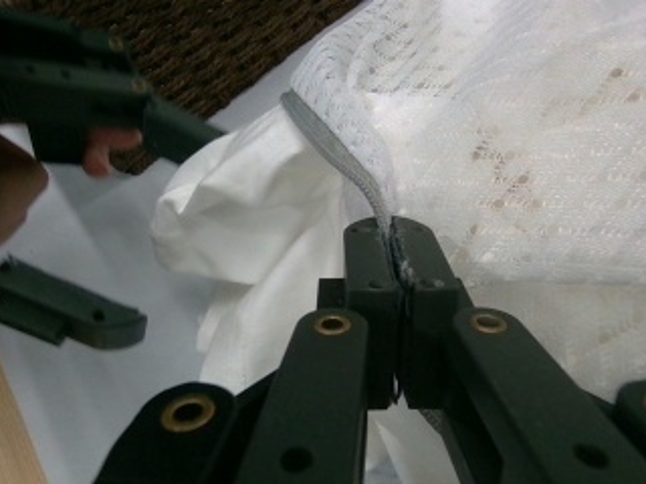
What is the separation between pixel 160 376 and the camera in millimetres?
226

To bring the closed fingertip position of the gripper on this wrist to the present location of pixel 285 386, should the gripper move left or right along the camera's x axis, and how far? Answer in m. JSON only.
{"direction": "left", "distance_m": 0.023}

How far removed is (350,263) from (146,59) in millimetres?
241

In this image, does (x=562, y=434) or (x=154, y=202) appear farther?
(x=154, y=202)

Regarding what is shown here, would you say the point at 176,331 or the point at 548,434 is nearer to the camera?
the point at 548,434

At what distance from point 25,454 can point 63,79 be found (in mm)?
202

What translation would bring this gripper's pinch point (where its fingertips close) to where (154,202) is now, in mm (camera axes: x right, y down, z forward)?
(-127, -32, 183)

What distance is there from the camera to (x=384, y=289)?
7.9 cm

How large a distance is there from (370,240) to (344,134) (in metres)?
0.045

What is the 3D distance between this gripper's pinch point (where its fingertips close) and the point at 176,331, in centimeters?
16.2

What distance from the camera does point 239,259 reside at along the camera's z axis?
0.177 m

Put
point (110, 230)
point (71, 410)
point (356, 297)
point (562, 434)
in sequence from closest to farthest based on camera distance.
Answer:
point (562, 434) → point (356, 297) → point (71, 410) → point (110, 230)

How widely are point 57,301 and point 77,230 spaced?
0.194m

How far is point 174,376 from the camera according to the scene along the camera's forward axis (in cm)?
22.4

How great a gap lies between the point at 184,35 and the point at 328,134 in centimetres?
19.1

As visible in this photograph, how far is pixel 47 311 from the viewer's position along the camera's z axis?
0.424 ft

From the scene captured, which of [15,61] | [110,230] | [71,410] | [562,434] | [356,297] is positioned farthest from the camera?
[110,230]

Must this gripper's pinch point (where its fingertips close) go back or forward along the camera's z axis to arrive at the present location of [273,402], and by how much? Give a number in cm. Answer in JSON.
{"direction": "back", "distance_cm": 5.5}

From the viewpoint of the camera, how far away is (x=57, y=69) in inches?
6.30

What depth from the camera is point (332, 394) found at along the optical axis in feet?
0.189

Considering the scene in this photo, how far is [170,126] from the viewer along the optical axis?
17.8 cm

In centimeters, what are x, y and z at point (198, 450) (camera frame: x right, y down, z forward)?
(-1.4, 2.4, 5.2)

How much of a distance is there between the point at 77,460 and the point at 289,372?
209 mm

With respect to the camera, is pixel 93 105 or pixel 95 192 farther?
pixel 95 192

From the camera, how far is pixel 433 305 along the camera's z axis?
0.078 metres

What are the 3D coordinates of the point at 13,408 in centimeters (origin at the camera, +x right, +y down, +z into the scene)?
(-17.7, 9.5, 26.5)

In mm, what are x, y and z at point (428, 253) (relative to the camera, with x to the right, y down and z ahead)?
(22, 2, 91)
